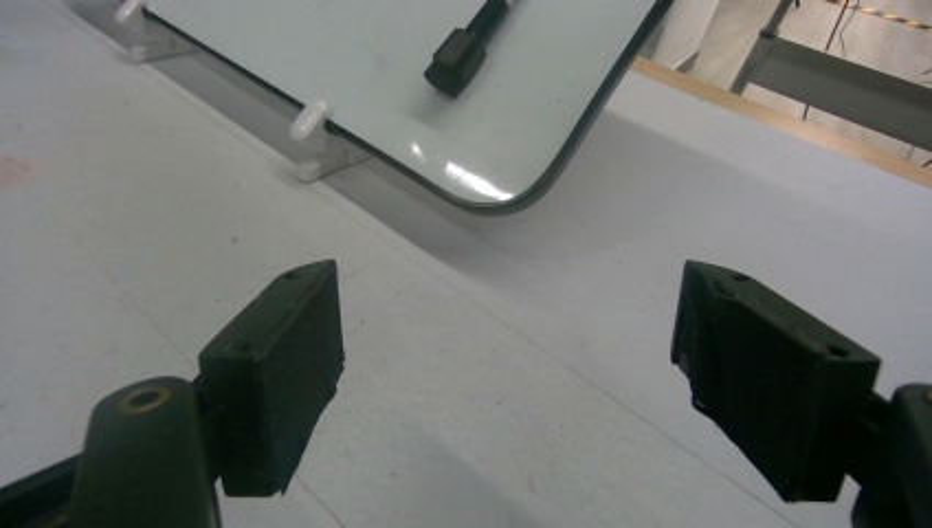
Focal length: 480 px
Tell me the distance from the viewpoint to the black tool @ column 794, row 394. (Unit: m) Approximately 0.086 m
